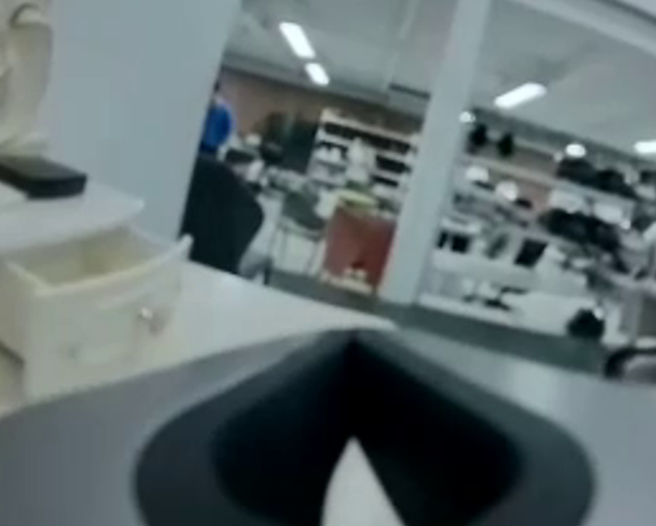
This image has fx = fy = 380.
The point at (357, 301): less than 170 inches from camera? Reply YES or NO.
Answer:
YES
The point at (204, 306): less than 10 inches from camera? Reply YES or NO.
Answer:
NO
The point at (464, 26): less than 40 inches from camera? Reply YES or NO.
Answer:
NO
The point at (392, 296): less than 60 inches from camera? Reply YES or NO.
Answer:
NO
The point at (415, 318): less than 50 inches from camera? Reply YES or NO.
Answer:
NO
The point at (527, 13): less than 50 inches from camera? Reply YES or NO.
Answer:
NO
